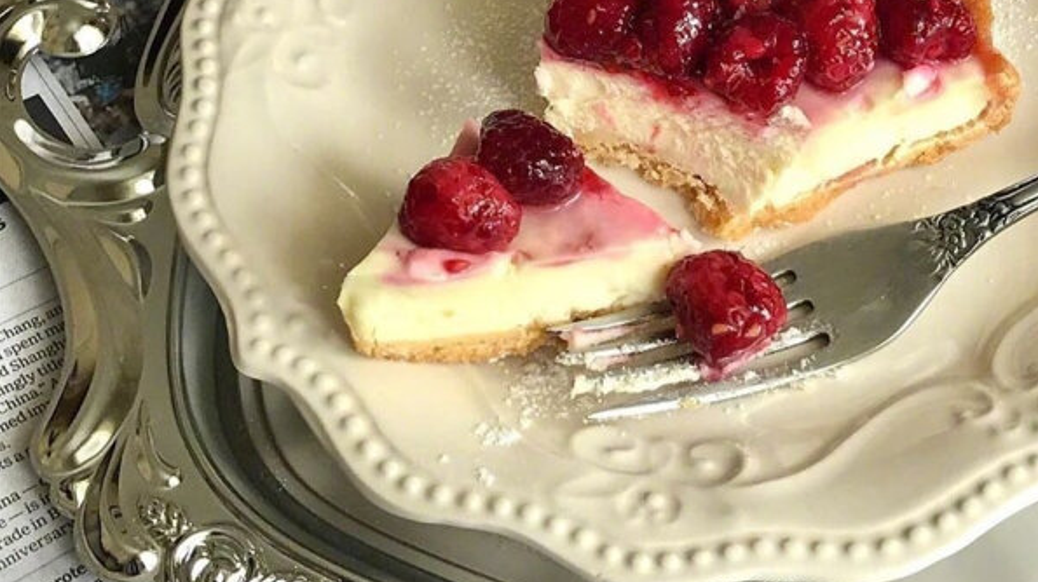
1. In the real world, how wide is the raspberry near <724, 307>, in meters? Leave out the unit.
0.02
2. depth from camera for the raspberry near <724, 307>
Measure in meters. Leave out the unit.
0.46
